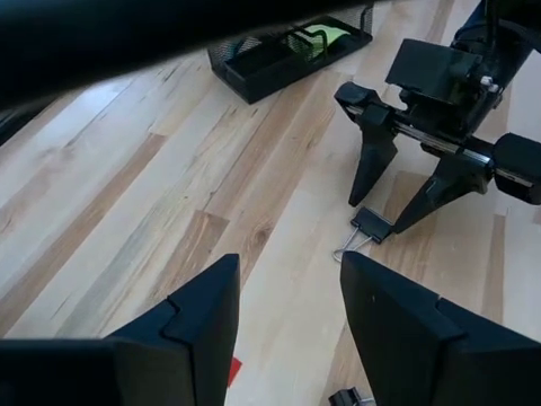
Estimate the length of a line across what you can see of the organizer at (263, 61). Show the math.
Physical size ≈ 22.5 cm
Edge pixels: (219, 77), (371, 37)
Size in the image = √((371 - 219)² + (77 - 37)²) = 157 px
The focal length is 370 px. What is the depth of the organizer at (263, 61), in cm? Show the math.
Depth = focal length × physical size / size in the image = 370 × 22.5 / 157 = 53.0 cm
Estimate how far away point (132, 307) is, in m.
0.318
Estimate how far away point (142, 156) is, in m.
0.436
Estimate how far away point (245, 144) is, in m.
0.424
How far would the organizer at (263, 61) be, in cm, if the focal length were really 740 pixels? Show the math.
Depth = focal length × physical size / size in the image = 740 × 22.5 / 157 = 106.1 cm
